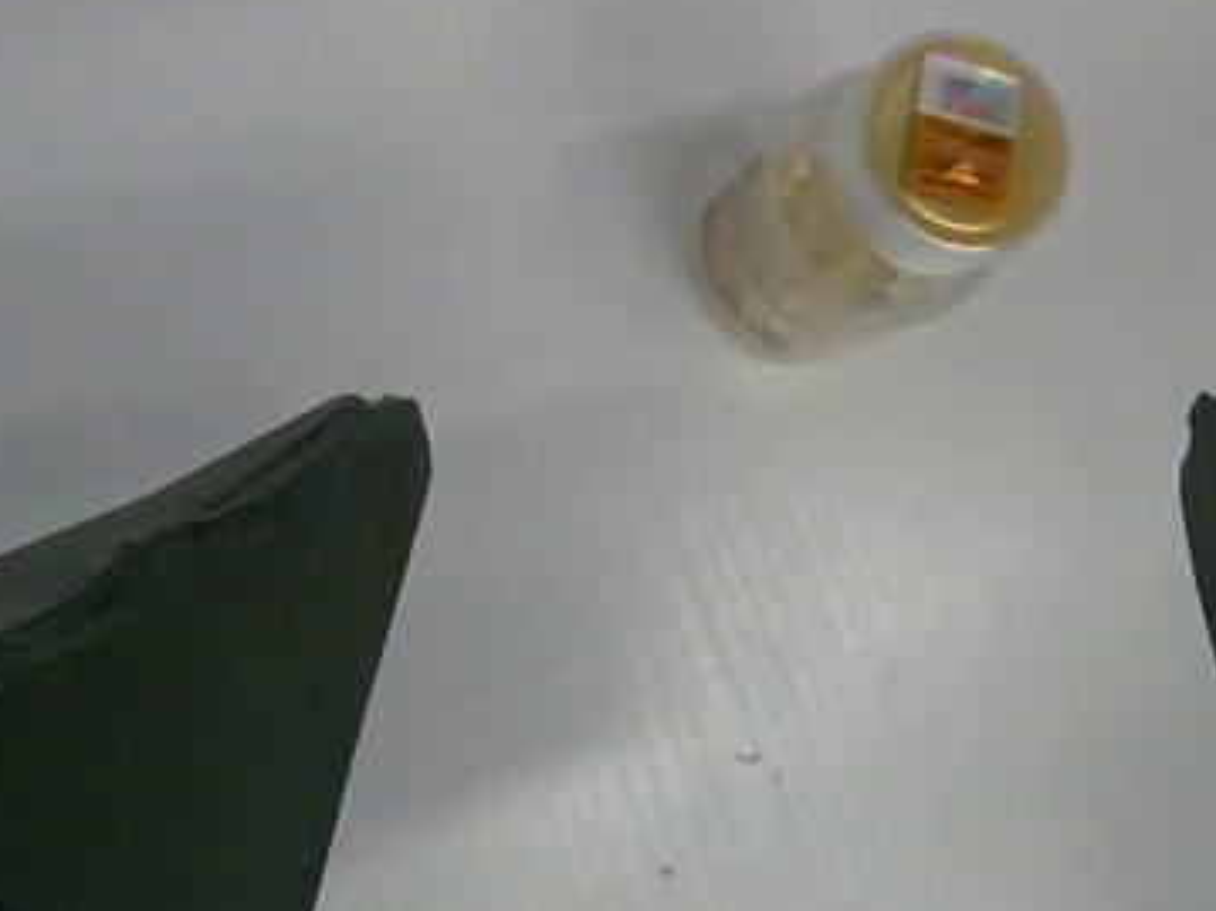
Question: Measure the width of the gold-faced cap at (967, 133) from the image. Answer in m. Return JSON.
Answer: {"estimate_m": 0.036}

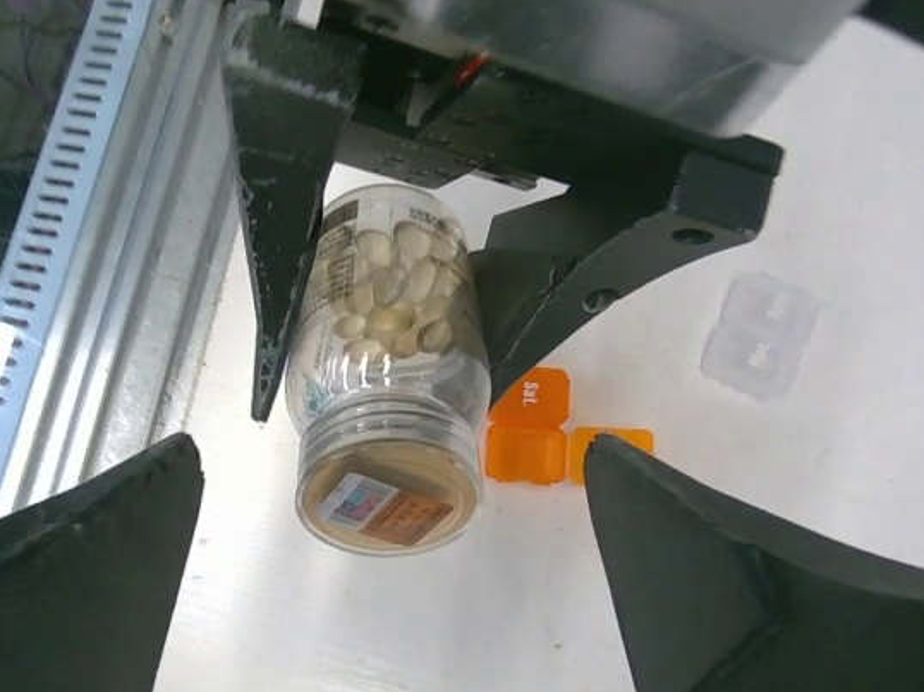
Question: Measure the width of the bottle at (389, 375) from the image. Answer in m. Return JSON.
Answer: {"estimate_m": 0.049}

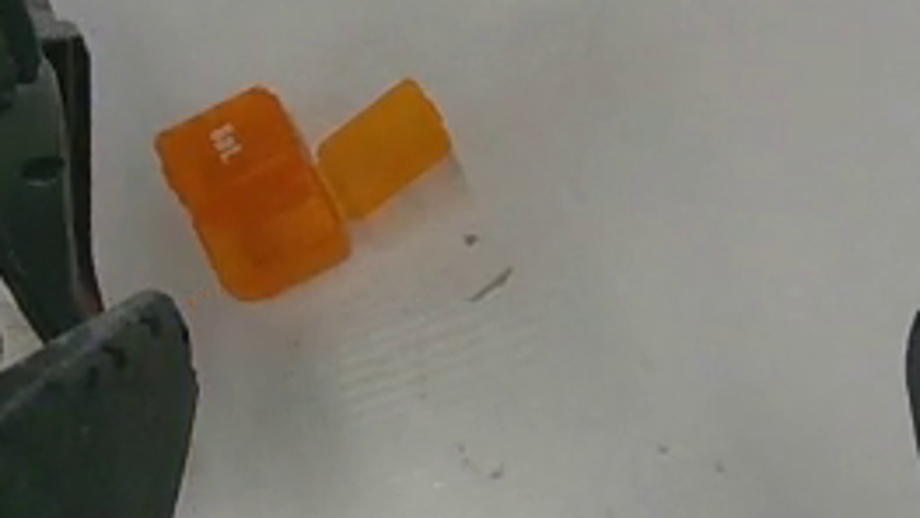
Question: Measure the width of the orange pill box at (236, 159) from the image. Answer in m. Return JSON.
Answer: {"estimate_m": 0.039}

